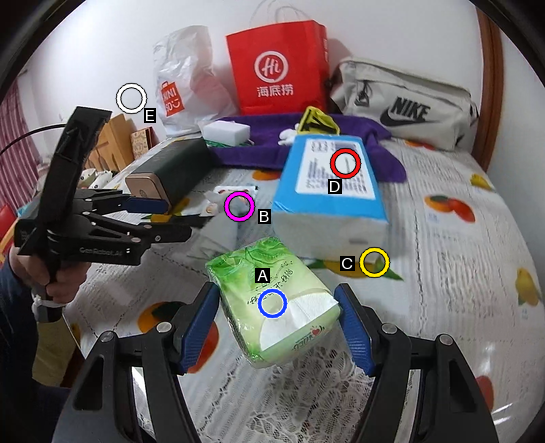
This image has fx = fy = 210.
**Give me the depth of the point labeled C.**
Maybe 17.3 cm.

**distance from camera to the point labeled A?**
Close to 10.3 cm.

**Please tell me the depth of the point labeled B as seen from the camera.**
Around 23.2 cm.

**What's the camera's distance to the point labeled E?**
Maybe 67.0 cm.

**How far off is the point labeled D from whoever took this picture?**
18.9 cm or so.

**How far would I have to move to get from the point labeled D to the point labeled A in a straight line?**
15.1 cm

